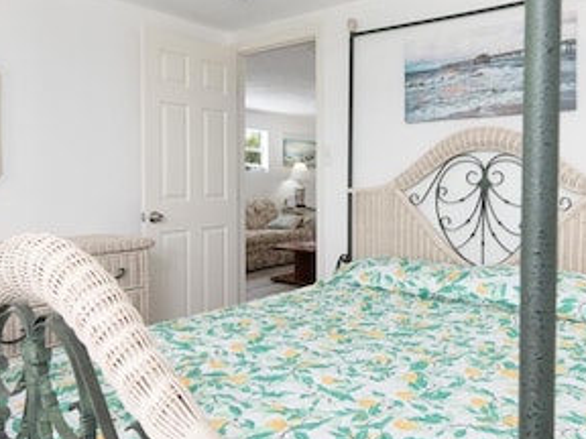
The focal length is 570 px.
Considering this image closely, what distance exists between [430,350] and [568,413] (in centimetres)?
58

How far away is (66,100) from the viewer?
3.38 meters

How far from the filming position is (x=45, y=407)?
1059 mm

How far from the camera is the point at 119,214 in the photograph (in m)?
3.66

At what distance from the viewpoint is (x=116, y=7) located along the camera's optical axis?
3586 mm

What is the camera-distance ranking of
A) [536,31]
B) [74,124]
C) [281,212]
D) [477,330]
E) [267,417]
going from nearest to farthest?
1. [536,31]
2. [267,417]
3. [477,330]
4. [74,124]
5. [281,212]

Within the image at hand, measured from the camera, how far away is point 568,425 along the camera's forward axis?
4.00 feet

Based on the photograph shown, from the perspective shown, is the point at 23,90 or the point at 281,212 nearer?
the point at 23,90

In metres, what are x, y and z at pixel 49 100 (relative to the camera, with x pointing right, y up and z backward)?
(-1.36, 0.68, -3.31)

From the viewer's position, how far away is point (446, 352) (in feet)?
5.89

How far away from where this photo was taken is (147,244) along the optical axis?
320 cm

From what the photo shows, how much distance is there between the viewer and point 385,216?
3.31 m

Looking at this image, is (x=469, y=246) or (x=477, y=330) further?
(x=469, y=246)

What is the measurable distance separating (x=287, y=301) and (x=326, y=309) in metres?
0.23

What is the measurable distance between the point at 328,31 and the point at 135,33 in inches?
48.8

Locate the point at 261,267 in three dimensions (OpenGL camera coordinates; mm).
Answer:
(-391, -625, -7629)

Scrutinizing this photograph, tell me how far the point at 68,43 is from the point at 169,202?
1112mm

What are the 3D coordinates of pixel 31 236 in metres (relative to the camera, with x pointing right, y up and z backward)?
(-0.44, -0.03, -1.01)

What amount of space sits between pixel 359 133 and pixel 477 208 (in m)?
0.91

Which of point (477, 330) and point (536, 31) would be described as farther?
point (477, 330)

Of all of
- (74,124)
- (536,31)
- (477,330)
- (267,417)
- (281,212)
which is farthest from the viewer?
(281,212)

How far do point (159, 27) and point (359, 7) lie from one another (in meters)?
1.31

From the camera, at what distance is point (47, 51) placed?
3291mm
